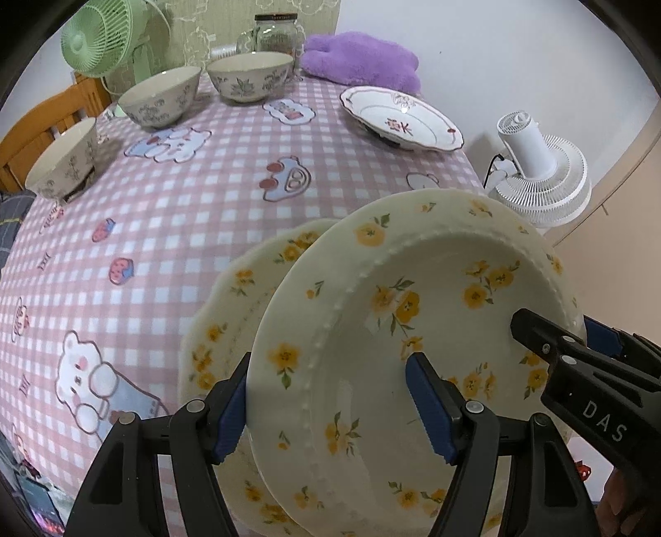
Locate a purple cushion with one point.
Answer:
(360,58)

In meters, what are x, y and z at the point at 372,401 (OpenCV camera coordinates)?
(0.018, 0.052, 0.109)

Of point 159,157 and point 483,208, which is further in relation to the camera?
point 159,157

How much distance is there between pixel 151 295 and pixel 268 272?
0.332ft

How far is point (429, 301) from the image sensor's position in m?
0.117

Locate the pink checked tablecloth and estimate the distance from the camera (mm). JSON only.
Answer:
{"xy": [186, 215], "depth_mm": 190}

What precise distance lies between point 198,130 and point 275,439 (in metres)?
0.338

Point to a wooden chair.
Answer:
(45, 119)

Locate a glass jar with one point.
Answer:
(275, 32)

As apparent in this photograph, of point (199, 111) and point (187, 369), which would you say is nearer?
point (187, 369)

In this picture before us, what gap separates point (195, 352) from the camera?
0.117m

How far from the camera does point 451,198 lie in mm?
105

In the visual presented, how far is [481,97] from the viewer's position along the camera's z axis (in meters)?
0.413

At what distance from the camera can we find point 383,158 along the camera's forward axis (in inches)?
10.26

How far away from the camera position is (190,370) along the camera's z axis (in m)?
0.112

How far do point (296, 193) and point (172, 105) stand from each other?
21.8 cm

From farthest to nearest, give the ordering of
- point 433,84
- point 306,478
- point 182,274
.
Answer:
point 433,84, point 182,274, point 306,478

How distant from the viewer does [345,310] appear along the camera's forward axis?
95 millimetres

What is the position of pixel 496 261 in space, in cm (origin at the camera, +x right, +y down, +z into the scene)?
(8.5, -1.4, 11.2)

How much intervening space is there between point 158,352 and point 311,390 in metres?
0.126

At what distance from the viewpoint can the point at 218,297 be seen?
130 millimetres

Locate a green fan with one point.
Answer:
[96,37]
